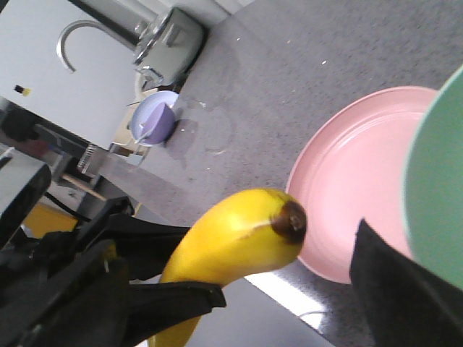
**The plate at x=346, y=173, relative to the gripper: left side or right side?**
For the plate at x=346, y=173, it's right.

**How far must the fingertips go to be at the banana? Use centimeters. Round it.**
About 4 cm.

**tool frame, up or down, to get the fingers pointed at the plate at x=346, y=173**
You'd move down.

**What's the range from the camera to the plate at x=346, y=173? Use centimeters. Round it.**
38 cm or so.

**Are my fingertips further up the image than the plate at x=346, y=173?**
No.

